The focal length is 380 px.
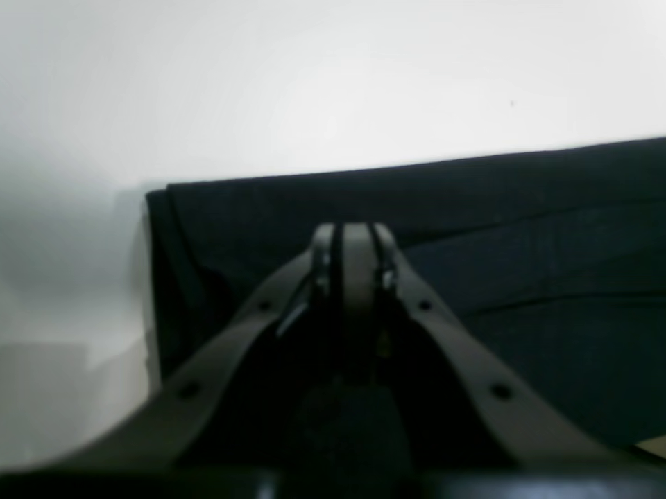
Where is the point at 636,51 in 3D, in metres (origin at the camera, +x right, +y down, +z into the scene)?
(0.192, -0.126, 0.229)

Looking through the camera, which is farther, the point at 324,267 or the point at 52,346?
the point at 52,346

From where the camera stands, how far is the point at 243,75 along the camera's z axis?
0.18 metres

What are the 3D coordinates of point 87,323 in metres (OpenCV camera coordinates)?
(-0.110, 0.033, 0.174)

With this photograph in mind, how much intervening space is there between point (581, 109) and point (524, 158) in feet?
0.20

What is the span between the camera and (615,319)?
21.3 cm

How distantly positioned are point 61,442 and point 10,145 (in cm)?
13.3

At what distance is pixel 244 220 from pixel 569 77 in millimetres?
208

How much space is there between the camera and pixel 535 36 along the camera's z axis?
0.21 meters

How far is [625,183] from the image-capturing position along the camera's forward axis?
8.41 inches

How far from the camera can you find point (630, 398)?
0.21m

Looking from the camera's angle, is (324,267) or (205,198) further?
(205,198)

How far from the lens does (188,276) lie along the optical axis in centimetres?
16.1

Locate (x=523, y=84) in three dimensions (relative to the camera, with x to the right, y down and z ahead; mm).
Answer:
(110, -95, 213)

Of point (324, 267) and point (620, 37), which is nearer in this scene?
point (324, 267)

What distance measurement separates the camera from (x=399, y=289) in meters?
0.09

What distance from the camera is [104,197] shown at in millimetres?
172

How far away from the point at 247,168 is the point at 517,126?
0.505 feet

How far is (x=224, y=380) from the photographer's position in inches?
2.57

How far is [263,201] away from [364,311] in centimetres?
9.2

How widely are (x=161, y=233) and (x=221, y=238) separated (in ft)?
0.09
